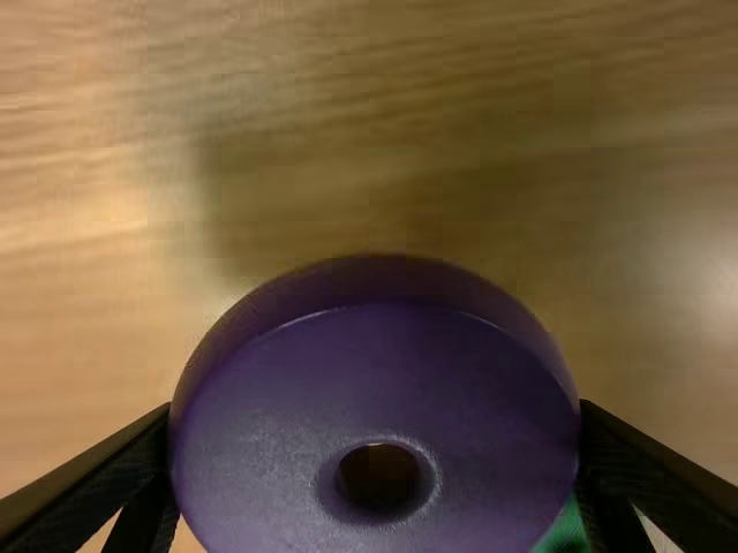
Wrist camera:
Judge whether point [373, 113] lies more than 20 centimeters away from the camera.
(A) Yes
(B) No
B
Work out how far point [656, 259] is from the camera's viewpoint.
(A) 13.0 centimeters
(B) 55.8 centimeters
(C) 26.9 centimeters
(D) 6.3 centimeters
A
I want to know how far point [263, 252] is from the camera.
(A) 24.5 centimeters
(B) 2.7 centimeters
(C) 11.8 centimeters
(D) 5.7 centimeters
C
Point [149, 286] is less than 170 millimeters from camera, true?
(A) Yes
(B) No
A
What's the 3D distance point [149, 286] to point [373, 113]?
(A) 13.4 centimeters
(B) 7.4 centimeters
B
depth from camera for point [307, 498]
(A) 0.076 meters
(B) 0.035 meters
A
